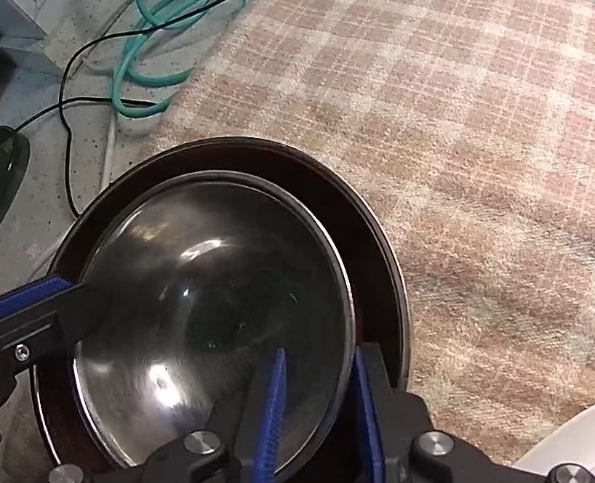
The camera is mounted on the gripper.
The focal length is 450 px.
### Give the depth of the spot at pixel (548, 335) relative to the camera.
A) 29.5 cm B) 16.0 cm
B

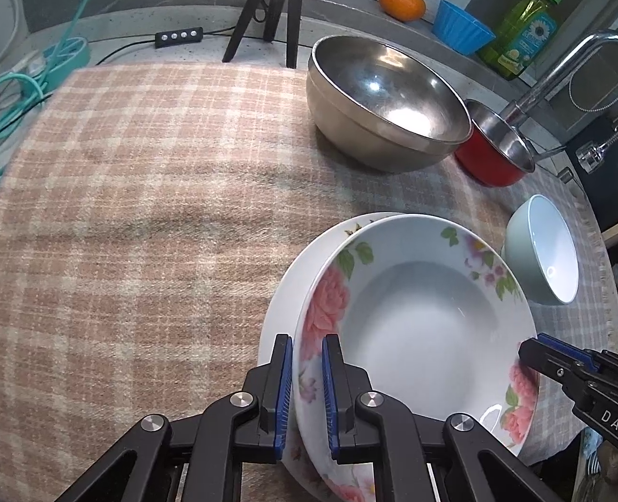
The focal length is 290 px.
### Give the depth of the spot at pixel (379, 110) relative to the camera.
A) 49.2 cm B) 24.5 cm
B

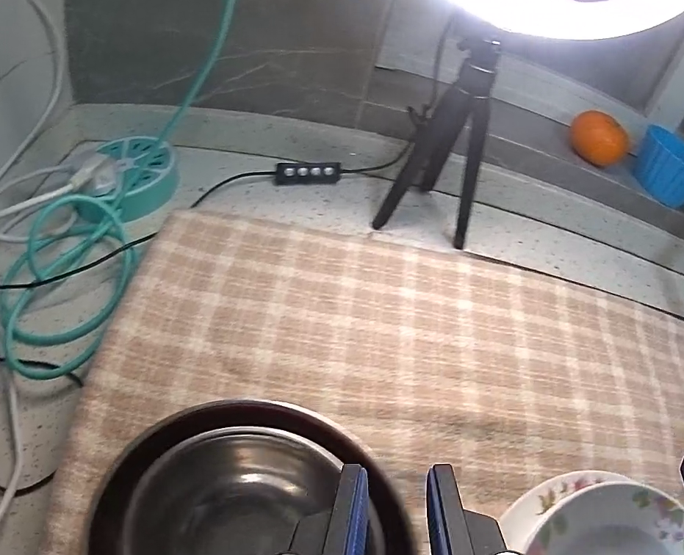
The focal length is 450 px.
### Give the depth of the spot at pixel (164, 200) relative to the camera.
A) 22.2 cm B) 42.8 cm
B

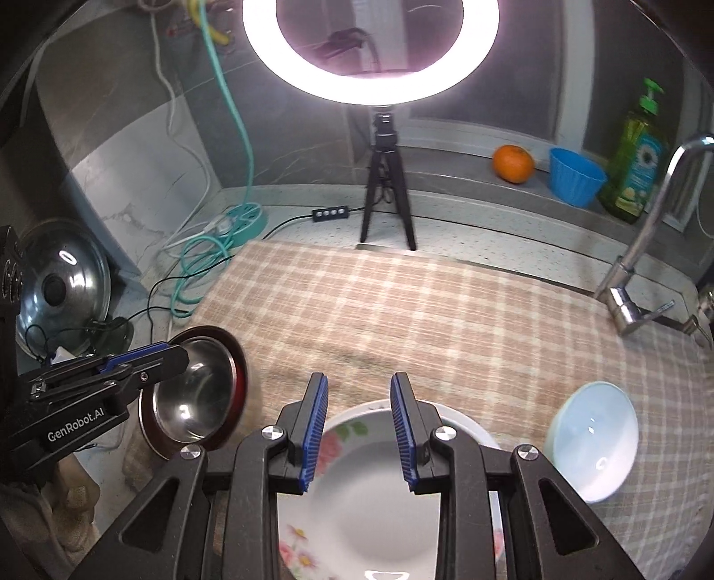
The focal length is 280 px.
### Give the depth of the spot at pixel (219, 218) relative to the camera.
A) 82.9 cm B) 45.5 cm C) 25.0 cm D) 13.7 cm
B

